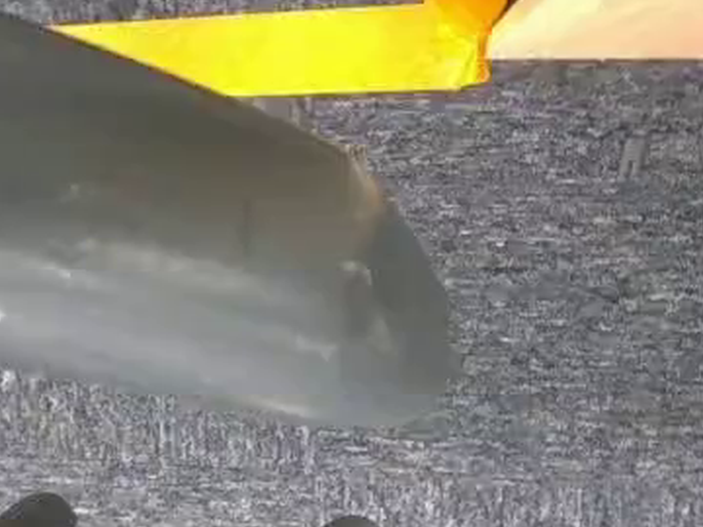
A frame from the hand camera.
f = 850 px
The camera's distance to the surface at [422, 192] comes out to 25.9 in.
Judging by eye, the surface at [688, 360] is 26.3 in from the camera.
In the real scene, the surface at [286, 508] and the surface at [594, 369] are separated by 10.3 in, point to point.
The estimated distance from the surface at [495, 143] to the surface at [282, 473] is 12.0 in.
